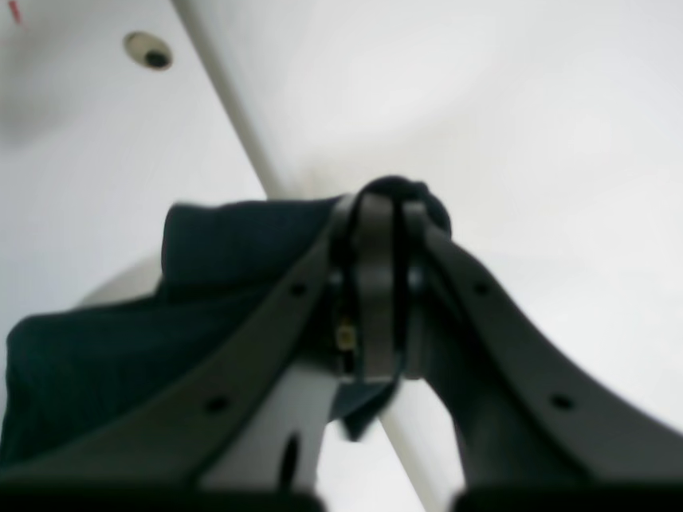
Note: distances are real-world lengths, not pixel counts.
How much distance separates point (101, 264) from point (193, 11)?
46.3cm

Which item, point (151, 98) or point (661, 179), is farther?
point (151, 98)

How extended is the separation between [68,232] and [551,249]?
577 mm

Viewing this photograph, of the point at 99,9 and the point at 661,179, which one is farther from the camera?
the point at 99,9

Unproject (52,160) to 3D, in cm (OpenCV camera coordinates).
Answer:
(-34.5, -11.6, 56.6)

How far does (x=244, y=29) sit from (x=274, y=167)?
0.226 meters

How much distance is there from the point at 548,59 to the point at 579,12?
2.07 inches

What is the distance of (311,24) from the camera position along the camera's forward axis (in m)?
0.640

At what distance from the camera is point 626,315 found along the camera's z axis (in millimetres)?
485

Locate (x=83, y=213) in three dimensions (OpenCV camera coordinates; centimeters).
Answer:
(-30.8, -5.2, 56.4)

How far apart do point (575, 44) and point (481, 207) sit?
211mm

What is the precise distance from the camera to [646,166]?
0.431 meters

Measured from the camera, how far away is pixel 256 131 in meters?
0.741

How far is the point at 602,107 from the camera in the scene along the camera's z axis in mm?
440

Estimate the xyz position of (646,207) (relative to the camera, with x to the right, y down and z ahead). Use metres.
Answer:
(0.333, -0.053, 0.441)

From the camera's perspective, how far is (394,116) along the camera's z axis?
0.598 metres

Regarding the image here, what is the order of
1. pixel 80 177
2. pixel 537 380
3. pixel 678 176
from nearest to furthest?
pixel 537 380 < pixel 678 176 < pixel 80 177

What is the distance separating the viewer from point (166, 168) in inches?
25.47

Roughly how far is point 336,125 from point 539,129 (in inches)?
11.82

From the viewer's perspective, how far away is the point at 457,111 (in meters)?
0.539

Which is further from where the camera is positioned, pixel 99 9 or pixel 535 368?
pixel 99 9

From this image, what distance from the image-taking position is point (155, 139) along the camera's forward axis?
652 mm

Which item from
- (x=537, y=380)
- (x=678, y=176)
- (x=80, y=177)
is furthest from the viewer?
(x=80, y=177)
